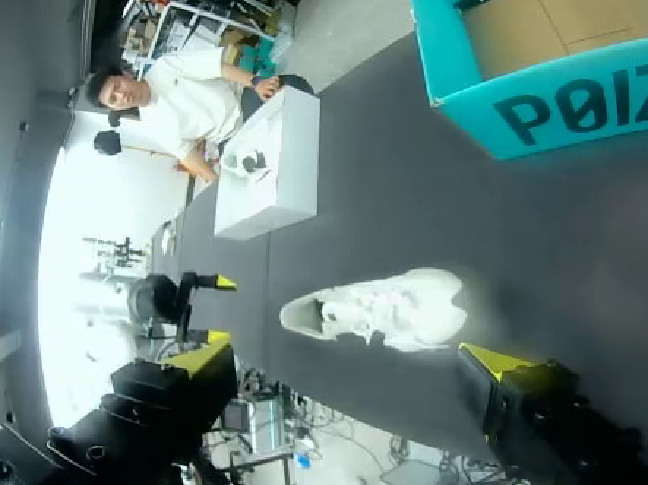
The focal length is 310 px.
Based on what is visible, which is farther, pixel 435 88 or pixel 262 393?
pixel 262 393

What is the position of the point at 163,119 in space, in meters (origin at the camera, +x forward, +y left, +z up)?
(1.302, 0.811, 0.603)

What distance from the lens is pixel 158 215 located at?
4.59 m

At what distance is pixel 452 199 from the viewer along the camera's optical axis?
39.0 centimetres

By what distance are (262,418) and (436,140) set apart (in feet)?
6.76

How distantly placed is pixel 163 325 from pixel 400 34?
193.3 cm

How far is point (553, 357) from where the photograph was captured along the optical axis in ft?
0.85

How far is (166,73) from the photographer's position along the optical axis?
114.7cm

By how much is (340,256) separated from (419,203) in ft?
0.62

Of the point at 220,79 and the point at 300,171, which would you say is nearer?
the point at 300,171

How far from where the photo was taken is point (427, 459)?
39.90 inches

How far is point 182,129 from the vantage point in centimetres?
137.1

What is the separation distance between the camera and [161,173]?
15.209ft

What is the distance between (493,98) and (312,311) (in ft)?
1.37

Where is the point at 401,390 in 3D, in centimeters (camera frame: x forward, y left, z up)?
(42.2, -11.4, -22.7)

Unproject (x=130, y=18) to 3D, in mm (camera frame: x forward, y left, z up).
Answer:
(2534, 2518, 2768)

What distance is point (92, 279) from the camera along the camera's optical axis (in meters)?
0.51

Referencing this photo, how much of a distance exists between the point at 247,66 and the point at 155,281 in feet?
9.99

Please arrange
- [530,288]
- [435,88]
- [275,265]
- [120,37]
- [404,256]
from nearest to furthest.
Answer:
1. [435,88]
2. [530,288]
3. [404,256]
4. [275,265]
5. [120,37]

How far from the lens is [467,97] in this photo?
0.22 meters

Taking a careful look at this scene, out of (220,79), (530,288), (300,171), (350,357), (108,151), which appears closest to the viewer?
(530,288)

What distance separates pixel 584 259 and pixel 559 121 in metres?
0.15
